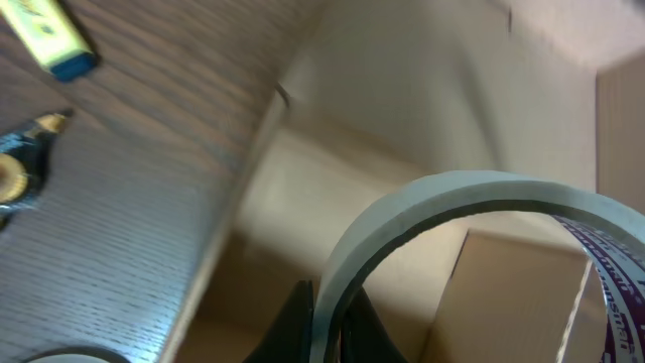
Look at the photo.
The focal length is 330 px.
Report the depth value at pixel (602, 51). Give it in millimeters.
209 mm.
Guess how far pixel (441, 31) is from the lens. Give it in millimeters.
263 mm.
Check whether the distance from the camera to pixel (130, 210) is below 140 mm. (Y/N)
N.
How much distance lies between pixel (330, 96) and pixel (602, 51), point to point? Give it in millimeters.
179 mm.
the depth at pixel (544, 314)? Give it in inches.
7.3 in.
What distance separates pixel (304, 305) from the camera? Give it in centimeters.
7.6 cm.
